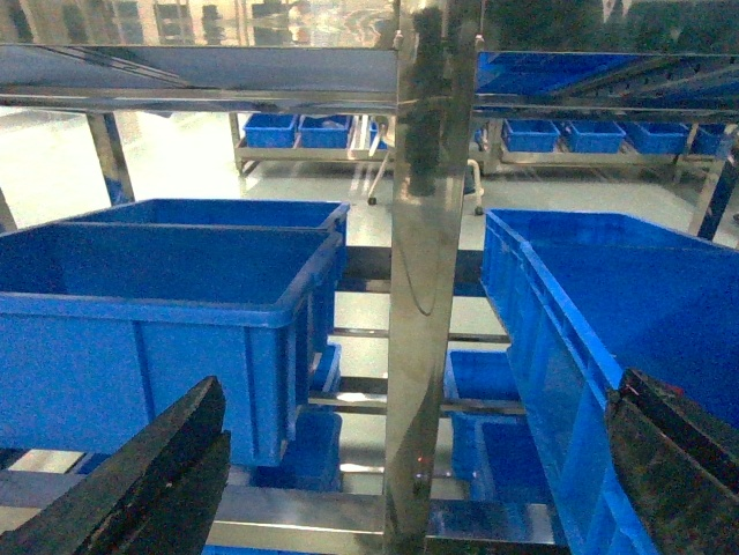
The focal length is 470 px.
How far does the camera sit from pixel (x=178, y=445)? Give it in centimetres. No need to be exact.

Looks like 8 centimetres.

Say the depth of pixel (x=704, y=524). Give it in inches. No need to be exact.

About 3 inches from the camera.

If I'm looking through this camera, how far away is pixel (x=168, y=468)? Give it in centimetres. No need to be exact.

It's 8 centimetres away.

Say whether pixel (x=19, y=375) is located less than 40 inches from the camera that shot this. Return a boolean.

True

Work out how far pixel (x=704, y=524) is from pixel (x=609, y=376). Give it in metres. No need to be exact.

I'd say 0.28 metres.

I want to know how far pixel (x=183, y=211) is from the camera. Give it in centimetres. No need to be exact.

Its depth is about 106 centimetres.

